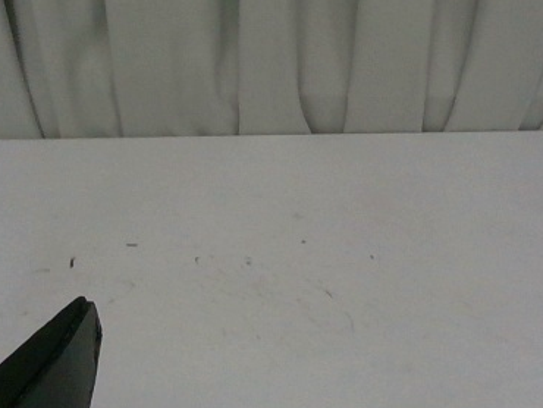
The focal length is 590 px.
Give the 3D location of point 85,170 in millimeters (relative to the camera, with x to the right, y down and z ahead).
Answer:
(-210, -38, 656)

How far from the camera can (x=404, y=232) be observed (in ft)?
1.805

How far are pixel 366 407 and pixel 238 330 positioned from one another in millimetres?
109

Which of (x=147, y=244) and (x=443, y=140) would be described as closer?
(x=147, y=244)

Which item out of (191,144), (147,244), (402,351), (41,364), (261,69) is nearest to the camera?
(41,364)

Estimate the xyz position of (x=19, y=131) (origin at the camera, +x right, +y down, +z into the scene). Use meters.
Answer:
(-0.288, -0.083, 0.658)

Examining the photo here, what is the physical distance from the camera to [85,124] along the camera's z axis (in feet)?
2.171

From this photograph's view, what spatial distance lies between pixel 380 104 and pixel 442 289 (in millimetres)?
241

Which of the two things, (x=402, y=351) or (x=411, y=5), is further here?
(x=411, y=5)

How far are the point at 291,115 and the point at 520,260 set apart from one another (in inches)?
10.91

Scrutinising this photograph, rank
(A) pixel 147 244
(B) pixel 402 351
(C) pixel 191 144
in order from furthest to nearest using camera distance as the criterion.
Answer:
(C) pixel 191 144
(A) pixel 147 244
(B) pixel 402 351

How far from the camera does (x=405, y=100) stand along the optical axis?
0.641 m

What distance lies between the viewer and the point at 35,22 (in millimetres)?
574

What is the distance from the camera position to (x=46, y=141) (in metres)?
0.706

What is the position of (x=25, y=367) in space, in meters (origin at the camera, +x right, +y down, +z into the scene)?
(-0.034, 0.022, 0.081)

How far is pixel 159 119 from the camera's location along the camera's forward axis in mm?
647

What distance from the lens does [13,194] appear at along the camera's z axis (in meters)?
0.614

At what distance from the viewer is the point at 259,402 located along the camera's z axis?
15.46 inches

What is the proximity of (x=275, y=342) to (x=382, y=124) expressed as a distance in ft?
1.049

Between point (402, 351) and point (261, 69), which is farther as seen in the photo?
point (261, 69)

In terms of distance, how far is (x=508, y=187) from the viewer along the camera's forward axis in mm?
626

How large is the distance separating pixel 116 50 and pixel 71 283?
0.246m

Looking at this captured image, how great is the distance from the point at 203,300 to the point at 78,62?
0.309 m
